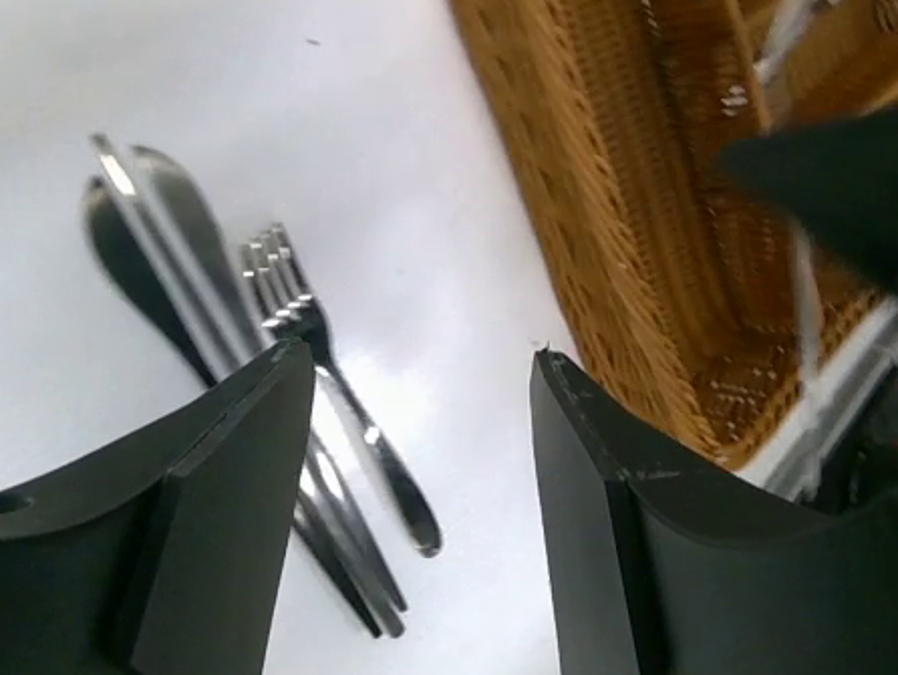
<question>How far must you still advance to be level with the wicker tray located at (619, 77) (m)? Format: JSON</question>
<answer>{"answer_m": 0.255}</answer>
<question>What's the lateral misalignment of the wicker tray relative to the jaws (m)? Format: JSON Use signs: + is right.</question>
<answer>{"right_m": 0.092}</answer>
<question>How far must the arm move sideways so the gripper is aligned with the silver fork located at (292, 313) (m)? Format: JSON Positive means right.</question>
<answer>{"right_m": -0.054}</answer>
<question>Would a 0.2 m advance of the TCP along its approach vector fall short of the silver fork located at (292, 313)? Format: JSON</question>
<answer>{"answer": false}</answer>
